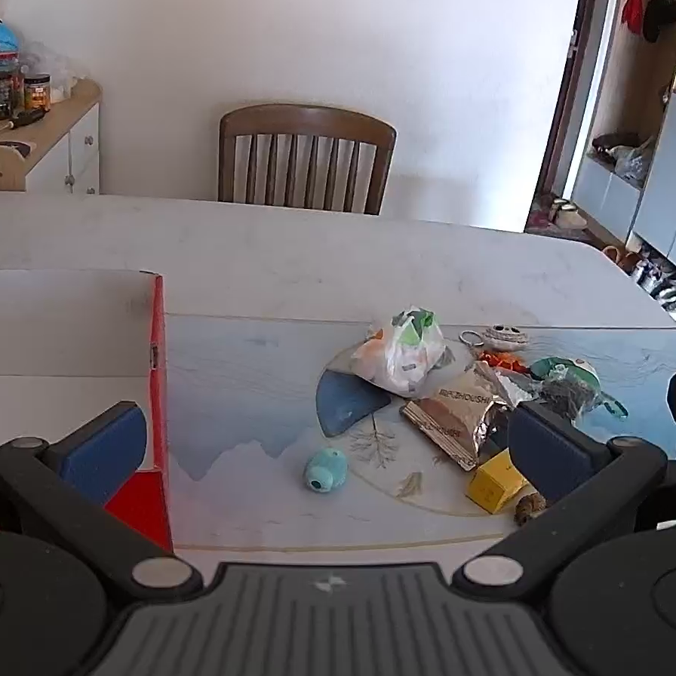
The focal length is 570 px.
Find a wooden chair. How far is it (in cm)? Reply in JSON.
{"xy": [313, 154], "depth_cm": 146.5}
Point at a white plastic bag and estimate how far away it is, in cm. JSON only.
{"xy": [407, 350], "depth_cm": 52.4}
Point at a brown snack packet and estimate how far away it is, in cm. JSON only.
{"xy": [456, 418], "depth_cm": 46.6}
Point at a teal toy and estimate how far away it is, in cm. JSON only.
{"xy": [325, 468], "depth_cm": 40.9}
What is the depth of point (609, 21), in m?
2.776
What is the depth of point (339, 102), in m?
1.469
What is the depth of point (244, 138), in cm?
139.5
